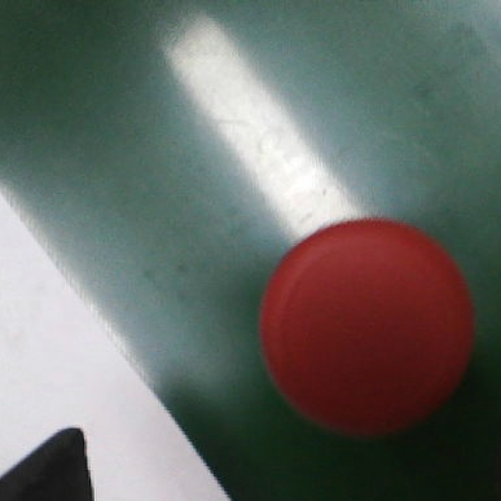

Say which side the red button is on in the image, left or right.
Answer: right
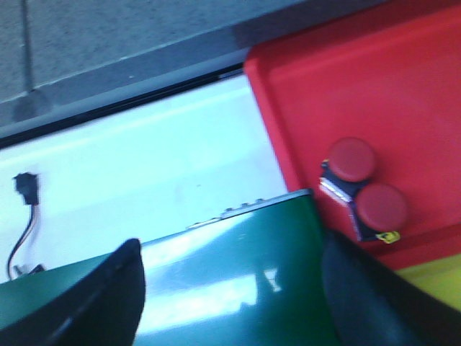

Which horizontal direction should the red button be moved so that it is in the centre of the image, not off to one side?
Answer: left
